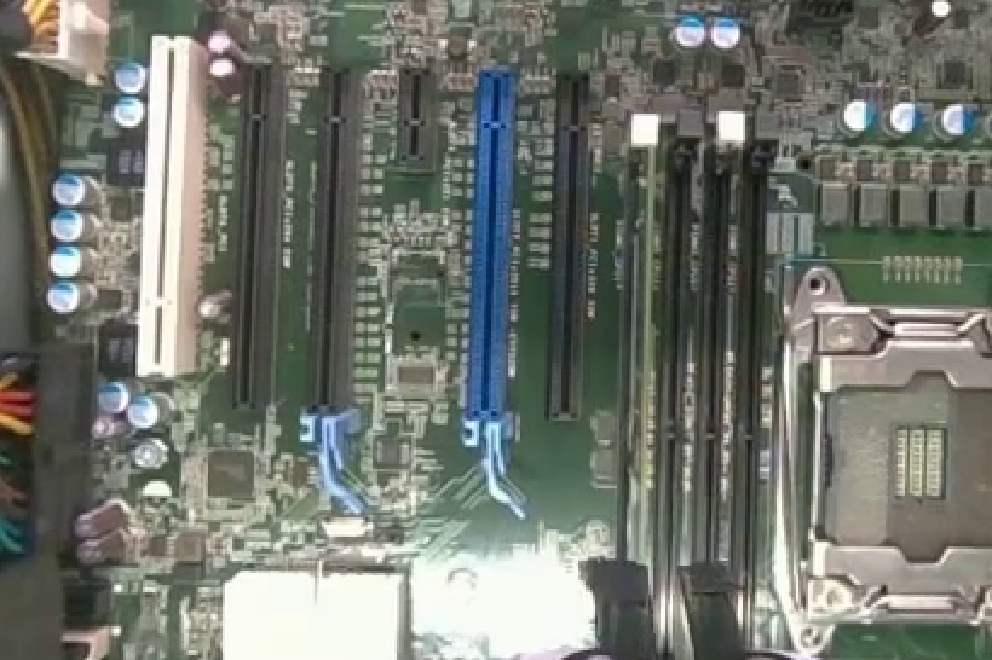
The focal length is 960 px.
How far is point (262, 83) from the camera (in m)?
0.24
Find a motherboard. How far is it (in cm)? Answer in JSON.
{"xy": [497, 262], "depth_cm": 24.6}
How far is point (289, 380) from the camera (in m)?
0.25
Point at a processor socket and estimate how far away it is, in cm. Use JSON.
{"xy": [920, 491], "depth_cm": 25.2}
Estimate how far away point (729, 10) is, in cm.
25.7
